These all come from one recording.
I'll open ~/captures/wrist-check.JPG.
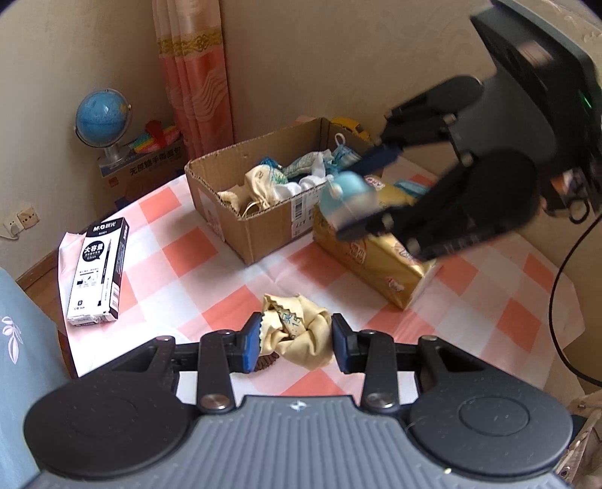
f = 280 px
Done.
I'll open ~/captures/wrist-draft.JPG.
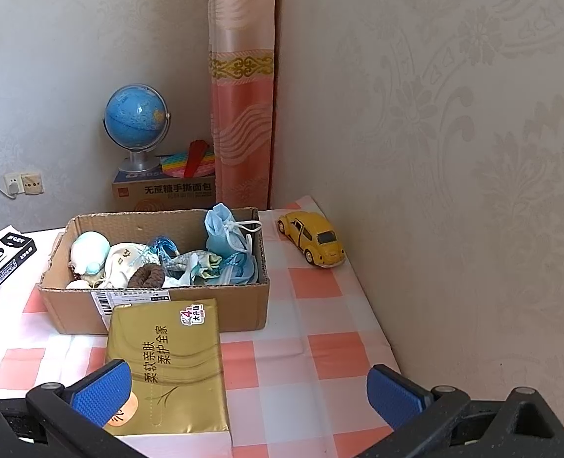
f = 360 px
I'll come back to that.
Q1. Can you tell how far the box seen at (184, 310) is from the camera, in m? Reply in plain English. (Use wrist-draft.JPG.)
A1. Judging by eye, the box seen at (184, 310) is 0.299 m from the camera.

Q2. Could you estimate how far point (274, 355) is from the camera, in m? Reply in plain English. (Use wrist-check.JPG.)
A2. Relative to the camera, point (274, 355) sits at a depth of 0.230 m.

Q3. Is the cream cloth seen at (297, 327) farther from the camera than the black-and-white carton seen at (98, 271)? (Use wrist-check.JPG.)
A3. no

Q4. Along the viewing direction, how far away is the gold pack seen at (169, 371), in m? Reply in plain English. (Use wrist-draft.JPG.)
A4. Measured from the camera, the gold pack seen at (169, 371) is 0.244 m away.

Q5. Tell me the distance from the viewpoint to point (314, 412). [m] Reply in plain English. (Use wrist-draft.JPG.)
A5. The z-distance from the camera to point (314, 412) is 0.287 m.

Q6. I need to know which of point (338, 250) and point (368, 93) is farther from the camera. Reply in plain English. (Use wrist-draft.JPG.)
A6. From the camera's viewpoint, the farther of point (338, 250) and point (368, 93) is point (338, 250).

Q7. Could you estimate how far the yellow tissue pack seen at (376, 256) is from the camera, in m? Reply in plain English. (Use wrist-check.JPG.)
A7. The depth of the yellow tissue pack seen at (376, 256) is 0.255 m.

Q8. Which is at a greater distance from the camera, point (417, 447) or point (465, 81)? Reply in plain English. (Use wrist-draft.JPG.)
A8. Of point (417, 447) and point (465, 81), the more distant from the viewpoint is point (465, 81).

